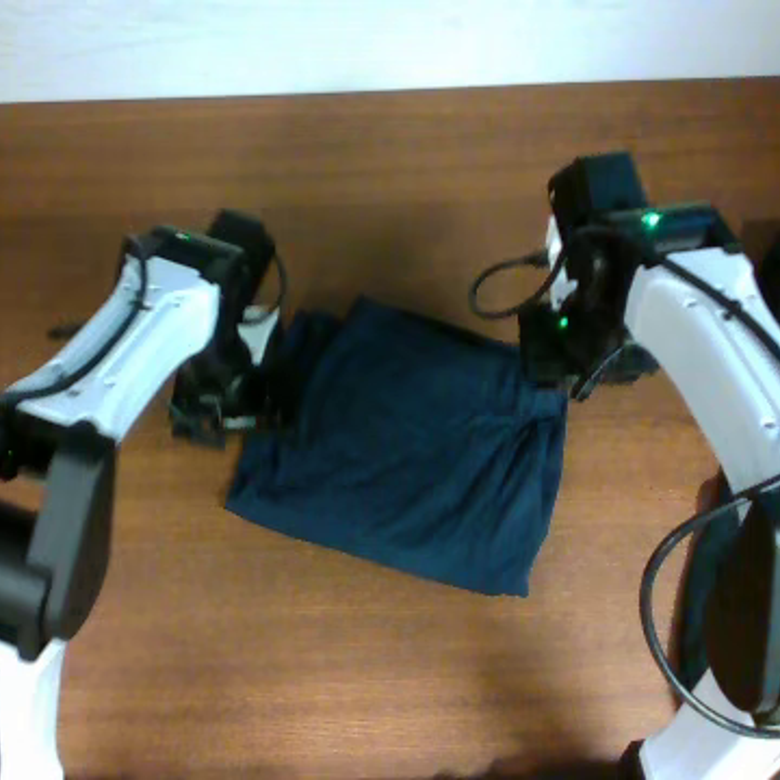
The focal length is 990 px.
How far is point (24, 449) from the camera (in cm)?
54.3
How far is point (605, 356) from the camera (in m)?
0.74
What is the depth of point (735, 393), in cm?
51.8
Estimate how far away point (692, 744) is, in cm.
62.1
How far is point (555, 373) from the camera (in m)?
0.77
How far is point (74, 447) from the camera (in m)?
0.51
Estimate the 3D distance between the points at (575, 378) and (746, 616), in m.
0.32
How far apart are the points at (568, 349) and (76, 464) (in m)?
0.42
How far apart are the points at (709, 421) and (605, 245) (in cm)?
13.2
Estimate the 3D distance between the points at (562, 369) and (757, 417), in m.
0.27
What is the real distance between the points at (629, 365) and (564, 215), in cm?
14.0
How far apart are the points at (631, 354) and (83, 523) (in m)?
0.47
